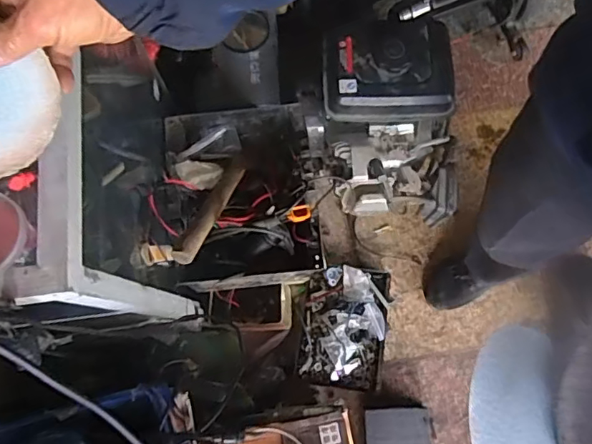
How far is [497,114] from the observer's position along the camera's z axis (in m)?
1.369

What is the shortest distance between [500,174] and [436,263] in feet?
1.823

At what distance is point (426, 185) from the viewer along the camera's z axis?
105.2 cm

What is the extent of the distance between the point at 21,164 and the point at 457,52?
1.252 meters

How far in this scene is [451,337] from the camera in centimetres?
121.8

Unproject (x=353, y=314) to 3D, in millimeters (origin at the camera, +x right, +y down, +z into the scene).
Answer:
(131, 206, 1196)

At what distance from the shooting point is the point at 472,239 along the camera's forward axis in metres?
1.260

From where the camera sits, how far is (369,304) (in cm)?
119.2

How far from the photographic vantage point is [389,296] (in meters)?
1.236

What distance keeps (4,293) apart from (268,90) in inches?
32.54

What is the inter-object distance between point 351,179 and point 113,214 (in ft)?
1.456

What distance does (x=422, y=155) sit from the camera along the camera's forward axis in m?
1.050

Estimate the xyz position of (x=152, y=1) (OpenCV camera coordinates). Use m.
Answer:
(-0.094, -0.144, 0.342)

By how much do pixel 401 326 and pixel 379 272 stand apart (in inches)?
5.16

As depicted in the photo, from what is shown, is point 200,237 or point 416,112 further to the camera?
point 416,112

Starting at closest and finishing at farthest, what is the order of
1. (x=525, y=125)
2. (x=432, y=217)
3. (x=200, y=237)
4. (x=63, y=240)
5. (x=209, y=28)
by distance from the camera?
(x=209, y=28) → (x=63, y=240) → (x=525, y=125) → (x=200, y=237) → (x=432, y=217)

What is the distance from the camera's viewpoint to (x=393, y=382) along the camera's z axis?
1196 millimetres

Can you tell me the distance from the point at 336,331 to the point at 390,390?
172 millimetres

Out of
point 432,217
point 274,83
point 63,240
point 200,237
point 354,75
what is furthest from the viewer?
point 274,83

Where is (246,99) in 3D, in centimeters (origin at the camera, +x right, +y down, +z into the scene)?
(-11.0, -27.7, 118.5)

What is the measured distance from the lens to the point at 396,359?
1220 mm

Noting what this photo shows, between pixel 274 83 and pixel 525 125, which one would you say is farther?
pixel 274 83

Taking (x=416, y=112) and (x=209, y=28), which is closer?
(x=209, y=28)
